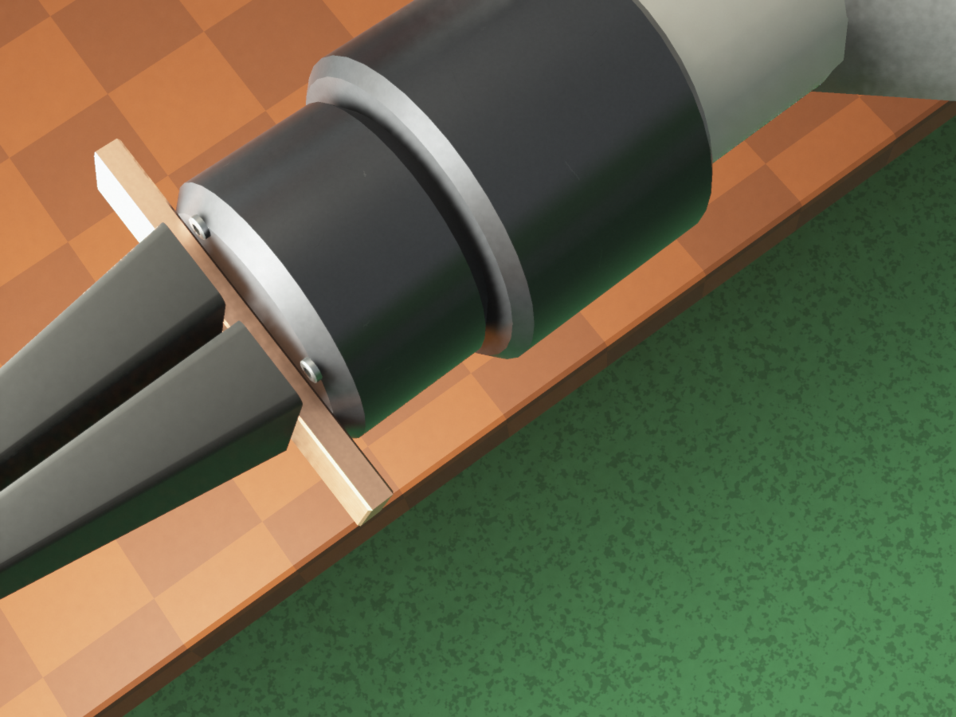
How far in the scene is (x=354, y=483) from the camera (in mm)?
285

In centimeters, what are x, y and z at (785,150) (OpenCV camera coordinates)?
(13.8, -9.3, 67.9)

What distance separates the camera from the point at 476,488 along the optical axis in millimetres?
1315

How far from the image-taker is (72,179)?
700mm

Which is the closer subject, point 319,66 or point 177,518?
point 319,66

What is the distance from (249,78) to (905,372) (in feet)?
2.59

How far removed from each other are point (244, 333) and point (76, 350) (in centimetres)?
3.0

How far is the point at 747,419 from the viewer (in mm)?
1319

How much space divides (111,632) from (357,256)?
0.40 metres

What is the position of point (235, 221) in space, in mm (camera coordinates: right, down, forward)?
(-44, -25, 275)

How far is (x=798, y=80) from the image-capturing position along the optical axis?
0.33 metres

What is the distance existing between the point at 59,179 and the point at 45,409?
0.46 m

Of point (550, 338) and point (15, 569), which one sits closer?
point (15, 569)

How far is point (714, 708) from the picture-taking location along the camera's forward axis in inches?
48.73

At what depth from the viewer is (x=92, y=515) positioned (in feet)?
0.87

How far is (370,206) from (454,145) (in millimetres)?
19

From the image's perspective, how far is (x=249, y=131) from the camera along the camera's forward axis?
0.70 m

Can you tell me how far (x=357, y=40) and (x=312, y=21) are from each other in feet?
1.43

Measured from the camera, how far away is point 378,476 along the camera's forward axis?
286 millimetres

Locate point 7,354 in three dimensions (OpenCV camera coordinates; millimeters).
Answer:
(-208, -2, 672)

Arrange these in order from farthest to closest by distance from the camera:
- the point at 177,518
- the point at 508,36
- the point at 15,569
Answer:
the point at 177,518 > the point at 508,36 > the point at 15,569

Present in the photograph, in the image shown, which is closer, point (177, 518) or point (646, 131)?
point (646, 131)

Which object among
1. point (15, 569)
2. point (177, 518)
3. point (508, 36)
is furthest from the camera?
point (177, 518)
